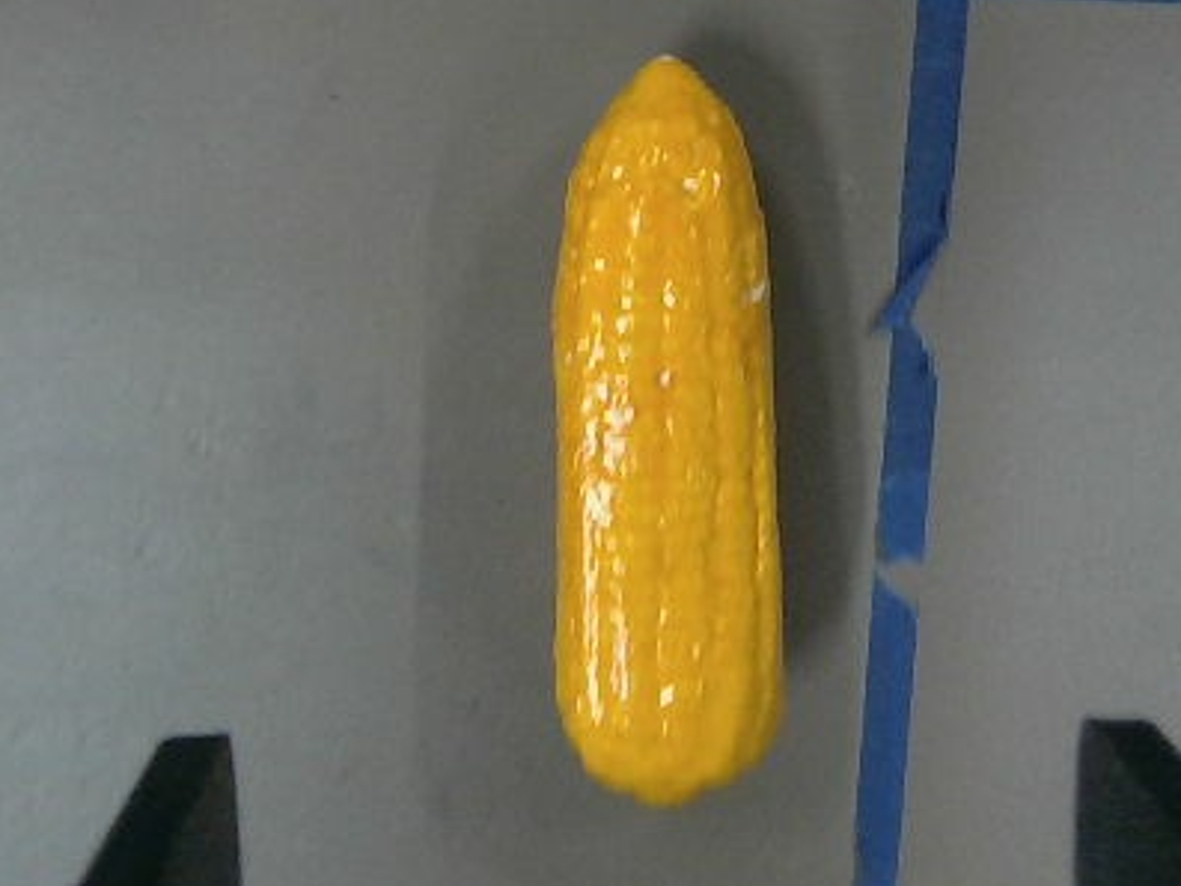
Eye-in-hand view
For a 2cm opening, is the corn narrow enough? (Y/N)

N

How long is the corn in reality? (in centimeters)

I'd guess 12.8cm.

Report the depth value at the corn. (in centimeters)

Roughly 23.0cm from the viewpoint.

